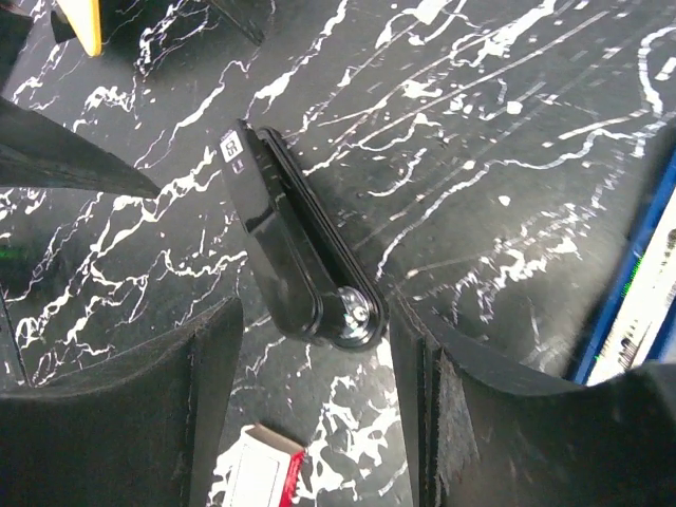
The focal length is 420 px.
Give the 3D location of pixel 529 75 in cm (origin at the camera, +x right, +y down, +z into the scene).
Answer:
(9.8, -9.4, 21.2)

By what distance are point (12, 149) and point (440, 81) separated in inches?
8.05

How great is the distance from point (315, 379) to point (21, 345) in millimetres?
316

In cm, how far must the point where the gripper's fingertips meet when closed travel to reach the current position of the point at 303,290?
4.0

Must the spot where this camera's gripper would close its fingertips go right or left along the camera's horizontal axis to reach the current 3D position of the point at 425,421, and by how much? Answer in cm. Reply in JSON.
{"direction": "right", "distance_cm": 2.9}

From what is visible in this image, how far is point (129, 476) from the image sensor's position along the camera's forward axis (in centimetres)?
6.5

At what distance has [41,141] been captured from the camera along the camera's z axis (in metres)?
0.172

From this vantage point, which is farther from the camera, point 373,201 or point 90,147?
point 373,201

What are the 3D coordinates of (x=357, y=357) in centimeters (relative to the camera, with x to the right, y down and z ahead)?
(1.1, 5.8, 24.1)

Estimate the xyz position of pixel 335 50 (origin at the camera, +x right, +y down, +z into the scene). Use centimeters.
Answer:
(-0.2, -13.2, 26.3)

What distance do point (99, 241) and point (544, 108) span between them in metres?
0.343

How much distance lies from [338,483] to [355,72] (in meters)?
0.246

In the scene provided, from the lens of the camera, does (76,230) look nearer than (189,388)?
No

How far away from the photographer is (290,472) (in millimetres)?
243

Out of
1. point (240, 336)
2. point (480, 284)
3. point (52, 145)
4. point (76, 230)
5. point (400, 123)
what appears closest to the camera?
point (240, 336)

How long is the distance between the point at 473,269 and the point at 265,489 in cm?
17.4

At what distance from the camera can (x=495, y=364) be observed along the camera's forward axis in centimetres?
8.3

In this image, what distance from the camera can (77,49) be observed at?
15.20 inches

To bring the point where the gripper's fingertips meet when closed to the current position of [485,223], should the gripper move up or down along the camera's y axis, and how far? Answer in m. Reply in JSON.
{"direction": "up", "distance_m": 0.034}

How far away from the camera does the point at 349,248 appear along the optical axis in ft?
0.815

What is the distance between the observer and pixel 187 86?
0.318m

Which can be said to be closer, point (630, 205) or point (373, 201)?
point (630, 205)

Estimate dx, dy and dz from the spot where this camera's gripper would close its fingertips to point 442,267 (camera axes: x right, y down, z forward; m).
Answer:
(0.064, -0.011, 0.075)

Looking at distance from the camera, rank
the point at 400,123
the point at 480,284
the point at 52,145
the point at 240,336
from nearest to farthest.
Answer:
1. the point at 240,336
2. the point at 52,145
3. the point at 480,284
4. the point at 400,123

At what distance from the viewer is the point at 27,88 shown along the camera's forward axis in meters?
0.418

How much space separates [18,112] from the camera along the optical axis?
17.7 cm

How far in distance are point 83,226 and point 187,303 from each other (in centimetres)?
14.1
